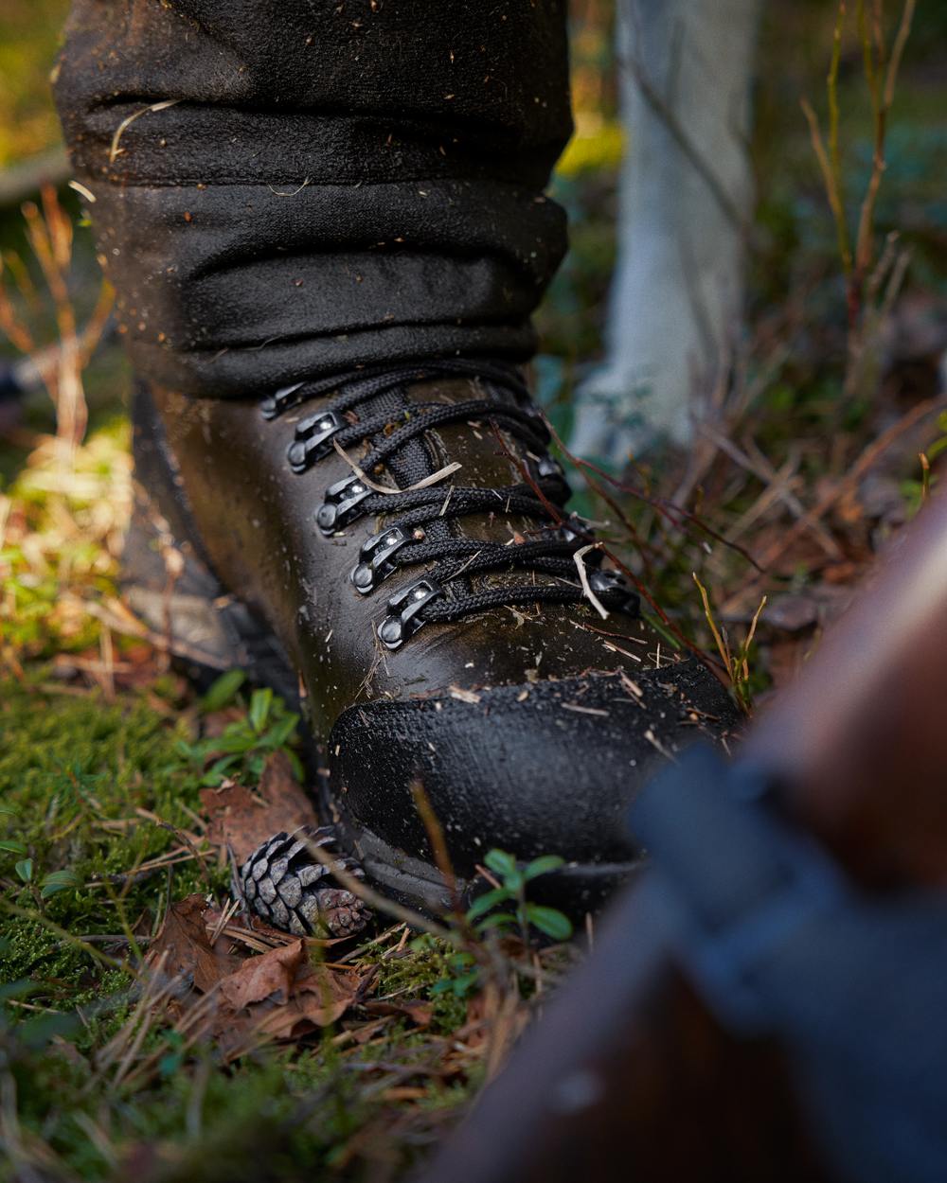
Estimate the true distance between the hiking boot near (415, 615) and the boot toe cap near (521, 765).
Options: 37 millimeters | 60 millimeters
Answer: 60 millimeters
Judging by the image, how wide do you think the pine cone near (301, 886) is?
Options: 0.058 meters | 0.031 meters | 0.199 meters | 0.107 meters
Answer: 0.031 meters
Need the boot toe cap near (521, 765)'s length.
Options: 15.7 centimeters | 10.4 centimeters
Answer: 10.4 centimeters
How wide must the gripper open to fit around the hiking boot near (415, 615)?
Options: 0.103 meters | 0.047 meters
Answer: 0.103 meters
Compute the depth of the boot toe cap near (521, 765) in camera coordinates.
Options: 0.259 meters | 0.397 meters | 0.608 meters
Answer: 0.397 meters
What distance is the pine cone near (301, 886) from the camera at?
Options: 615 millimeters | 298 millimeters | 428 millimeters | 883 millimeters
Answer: 428 millimeters
